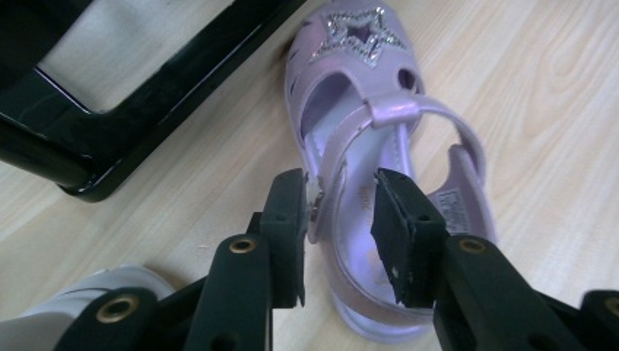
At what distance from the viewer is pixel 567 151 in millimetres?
179

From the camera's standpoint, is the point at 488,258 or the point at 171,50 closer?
the point at 488,258

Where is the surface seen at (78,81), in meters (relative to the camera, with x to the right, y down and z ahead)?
(-0.144, -0.059, 0.195)

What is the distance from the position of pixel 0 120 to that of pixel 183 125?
8.1 centimetres

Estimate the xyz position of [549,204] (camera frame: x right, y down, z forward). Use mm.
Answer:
(129, 15, 169)

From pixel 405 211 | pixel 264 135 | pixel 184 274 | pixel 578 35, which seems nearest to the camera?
pixel 405 211

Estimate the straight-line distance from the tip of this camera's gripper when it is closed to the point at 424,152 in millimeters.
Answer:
88

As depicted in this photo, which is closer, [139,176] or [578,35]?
[139,176]

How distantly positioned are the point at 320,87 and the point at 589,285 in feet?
0.537

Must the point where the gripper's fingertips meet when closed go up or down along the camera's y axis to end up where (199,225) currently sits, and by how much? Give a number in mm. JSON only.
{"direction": "down", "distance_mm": 19}

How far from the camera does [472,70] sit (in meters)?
0.197

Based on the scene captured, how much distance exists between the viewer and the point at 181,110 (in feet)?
0.593

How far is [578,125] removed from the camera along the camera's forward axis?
184mm

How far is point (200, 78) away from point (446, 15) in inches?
6.51

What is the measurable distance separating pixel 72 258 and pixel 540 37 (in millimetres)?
307

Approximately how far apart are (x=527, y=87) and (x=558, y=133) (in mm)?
34

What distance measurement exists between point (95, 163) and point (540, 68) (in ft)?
0.873

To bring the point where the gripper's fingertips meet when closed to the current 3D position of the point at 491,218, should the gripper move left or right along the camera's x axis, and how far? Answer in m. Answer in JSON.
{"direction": "right", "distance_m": 0.049}

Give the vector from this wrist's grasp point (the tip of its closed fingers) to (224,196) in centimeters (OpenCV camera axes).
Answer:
(-5.6, 0.4, 5.8)

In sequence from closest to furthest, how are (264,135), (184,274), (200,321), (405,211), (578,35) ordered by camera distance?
(200,321) → (405,211) → (184,274) → (264,135) → (578,35)

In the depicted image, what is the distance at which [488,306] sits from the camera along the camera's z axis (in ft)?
0.177

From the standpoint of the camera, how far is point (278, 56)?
0.660 ft

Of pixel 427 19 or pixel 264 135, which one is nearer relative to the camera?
pixel 264 135

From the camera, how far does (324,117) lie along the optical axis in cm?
16.0

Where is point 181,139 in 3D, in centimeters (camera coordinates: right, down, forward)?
(-7.4, -2.1, 18.3)

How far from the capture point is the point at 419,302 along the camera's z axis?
79mm

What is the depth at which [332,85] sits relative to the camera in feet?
0.492
